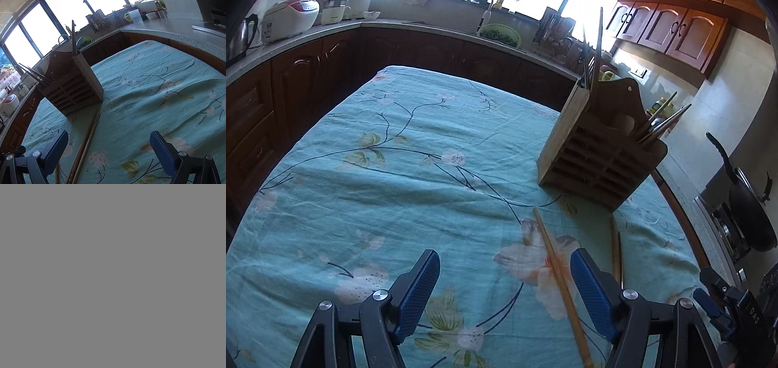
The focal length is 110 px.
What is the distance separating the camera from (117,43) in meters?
1.222

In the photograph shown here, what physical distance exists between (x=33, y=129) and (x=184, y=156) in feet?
1.751

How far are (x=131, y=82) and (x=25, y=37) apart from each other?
7.938 feet

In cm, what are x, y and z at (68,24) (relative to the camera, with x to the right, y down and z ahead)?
(-78.1, -123.8, 154.2)

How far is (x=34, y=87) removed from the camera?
4.209ft

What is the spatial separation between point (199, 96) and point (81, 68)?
0.854 ft

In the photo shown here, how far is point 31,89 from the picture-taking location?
4.188 feet

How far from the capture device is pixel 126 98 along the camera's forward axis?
0.248 m

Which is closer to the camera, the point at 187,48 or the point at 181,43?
the point at 187,48

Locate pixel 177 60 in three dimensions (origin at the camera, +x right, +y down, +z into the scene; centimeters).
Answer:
(19.0, -9.6, 26.7)

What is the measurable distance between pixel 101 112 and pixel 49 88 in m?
0.155

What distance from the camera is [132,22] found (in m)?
1.273

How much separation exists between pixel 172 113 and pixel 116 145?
0.366ft

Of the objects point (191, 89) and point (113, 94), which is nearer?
point (191, 89)

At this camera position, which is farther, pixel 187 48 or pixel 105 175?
pixel 187 48

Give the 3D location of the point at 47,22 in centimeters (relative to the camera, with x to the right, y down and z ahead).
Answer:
(-120.0, -135.5, 143.7)

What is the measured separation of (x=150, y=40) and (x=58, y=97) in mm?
485

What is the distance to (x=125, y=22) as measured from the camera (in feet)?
4.533

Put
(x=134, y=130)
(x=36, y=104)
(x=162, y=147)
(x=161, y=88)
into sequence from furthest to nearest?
(x=36, y=104) > (x=161, y=88) > (x=134, y=130) > (x=162, y=147)

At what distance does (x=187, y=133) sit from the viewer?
4.85 inches

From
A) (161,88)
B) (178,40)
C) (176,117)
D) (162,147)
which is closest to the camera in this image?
(162,147)

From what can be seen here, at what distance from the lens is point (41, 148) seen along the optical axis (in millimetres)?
249

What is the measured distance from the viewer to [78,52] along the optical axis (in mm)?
264
